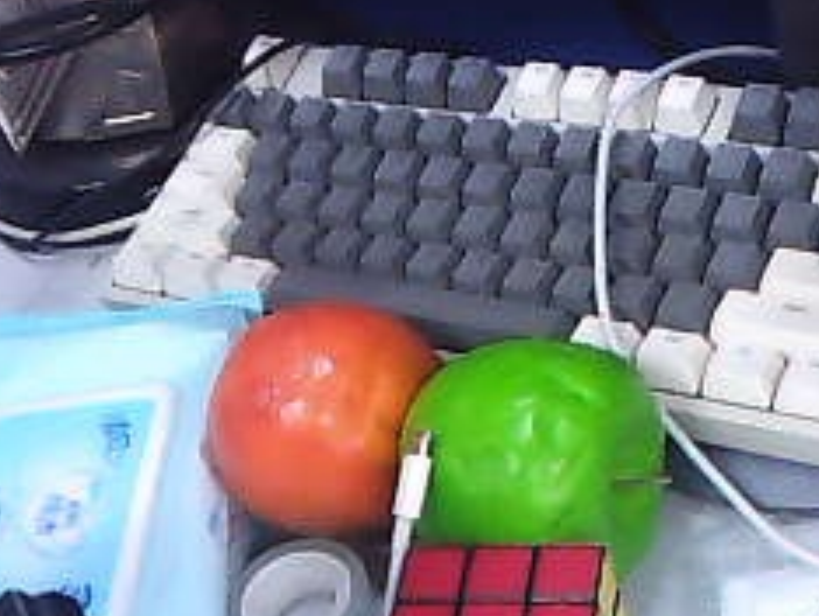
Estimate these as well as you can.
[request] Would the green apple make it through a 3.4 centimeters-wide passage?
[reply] no
